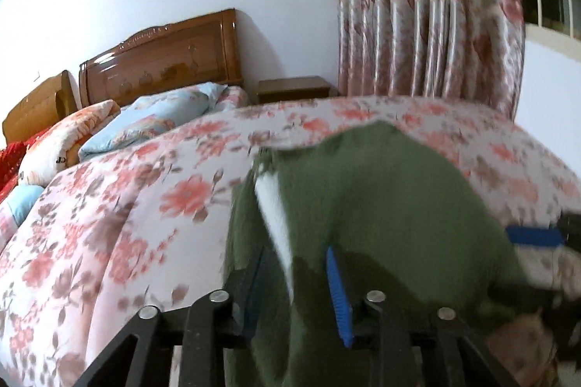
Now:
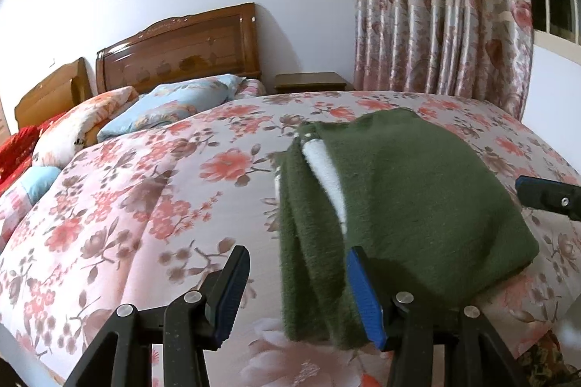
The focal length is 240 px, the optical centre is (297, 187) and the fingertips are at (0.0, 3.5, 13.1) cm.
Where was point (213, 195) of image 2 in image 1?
[170, 233]
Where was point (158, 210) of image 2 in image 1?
[118, 250]
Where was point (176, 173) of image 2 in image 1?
[138, 205]
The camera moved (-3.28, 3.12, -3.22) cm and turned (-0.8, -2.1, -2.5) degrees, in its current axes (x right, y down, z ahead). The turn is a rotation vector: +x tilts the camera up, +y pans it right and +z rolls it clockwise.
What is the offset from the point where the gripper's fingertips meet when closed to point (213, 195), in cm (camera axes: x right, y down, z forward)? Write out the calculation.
Same point in image 1: (170, 233)
Lens distortion: too large to triangulate
Depth by eye ≈ 26.6 cm
Right of the camera ≈ -9.7 cm
Down from the camera ≈ 1.0 cm
Offset = (right, down, depth) - fingertips = (-9.7, 1.0, 26.6) - (0.0, 3.5, 13.1) = (-9.7, -2.5, 13.5) cm
Between the fingers? no
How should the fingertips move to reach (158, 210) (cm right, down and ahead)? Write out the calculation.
Same point in image 1: (118, 250)
Lens distortion: too large to triangulate
Depth by eye ≈ 24.6 cm
Right of the camera ≈ -16.2 cm
Down from the camera ≈ 2.8 cm
Offset = (right, down, depth) - fingertips = (-16.2, 2.8, 24.6) - (0.0, 3.5, 13.1) = (-16.2, -0.7, 11.5) cm
Between the fingers? no
